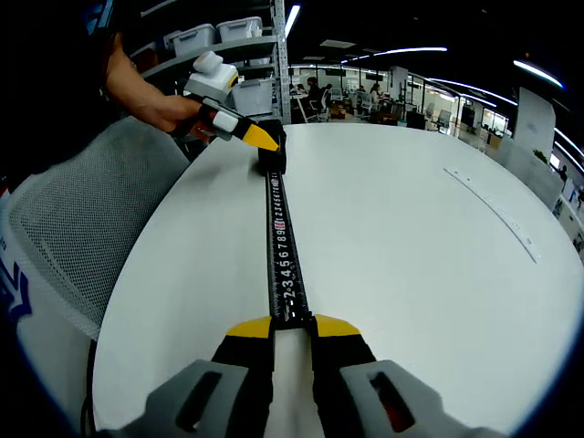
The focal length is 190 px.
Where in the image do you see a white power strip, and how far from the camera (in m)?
White power strip not found

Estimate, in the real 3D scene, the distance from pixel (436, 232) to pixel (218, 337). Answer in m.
0.246

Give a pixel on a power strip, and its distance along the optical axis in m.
Not in view

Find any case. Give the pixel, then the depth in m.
(272, 158), 0.286 m

